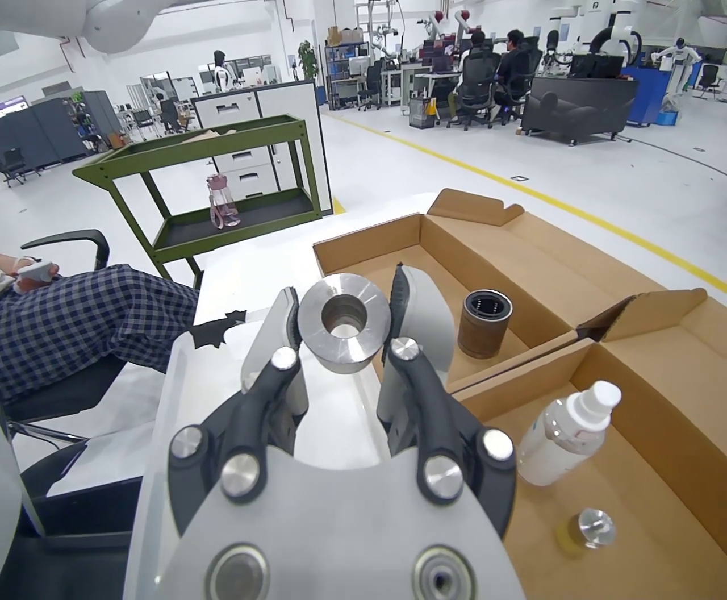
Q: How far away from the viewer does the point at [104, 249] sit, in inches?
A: 29.9
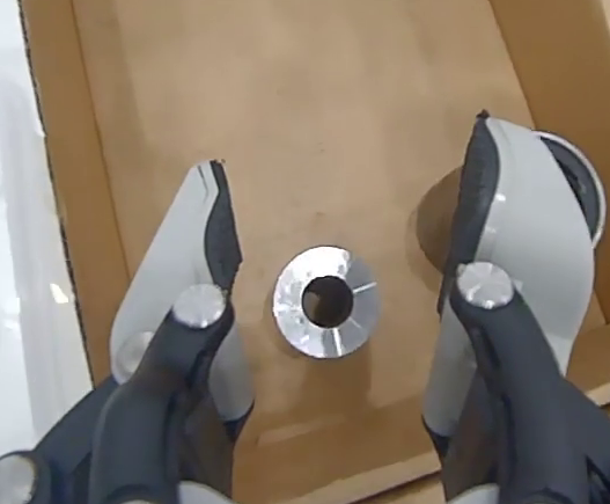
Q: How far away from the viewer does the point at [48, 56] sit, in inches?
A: 8.0
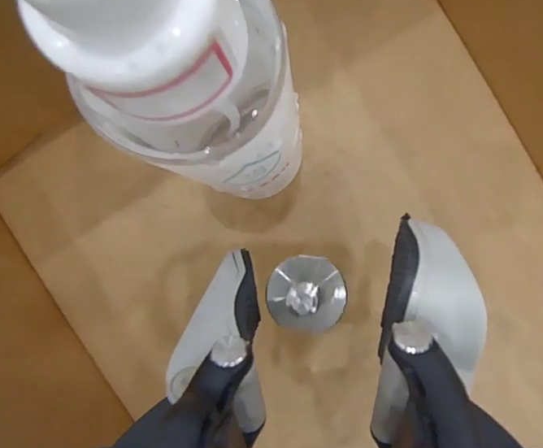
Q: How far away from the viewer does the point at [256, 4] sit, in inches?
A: 2.8
